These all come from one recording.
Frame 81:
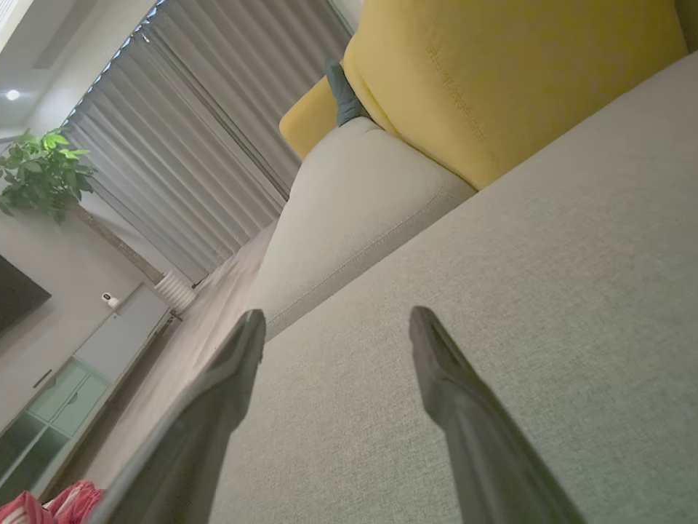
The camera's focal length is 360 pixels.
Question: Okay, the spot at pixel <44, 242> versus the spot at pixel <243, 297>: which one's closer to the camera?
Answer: The spot at pixel <243, 297>

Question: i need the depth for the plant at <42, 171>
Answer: 9.4 feet

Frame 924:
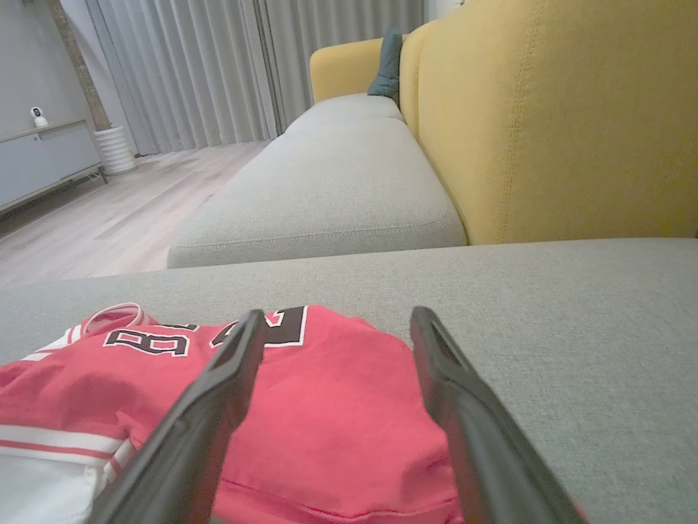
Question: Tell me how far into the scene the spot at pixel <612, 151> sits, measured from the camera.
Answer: 1.5 feet

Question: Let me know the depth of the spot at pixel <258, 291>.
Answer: 1.3 feet

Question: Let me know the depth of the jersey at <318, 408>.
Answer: 0.6 feet

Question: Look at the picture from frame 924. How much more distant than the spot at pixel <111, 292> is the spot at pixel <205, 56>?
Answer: 9.8 feet

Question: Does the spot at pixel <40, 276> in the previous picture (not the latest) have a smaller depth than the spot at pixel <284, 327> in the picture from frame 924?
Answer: No

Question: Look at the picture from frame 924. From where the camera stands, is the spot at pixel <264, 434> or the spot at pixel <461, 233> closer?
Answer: The spot at pixel <264, 434>

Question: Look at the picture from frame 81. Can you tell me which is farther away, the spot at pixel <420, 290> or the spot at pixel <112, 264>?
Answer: The spot at pixel <112, 264>

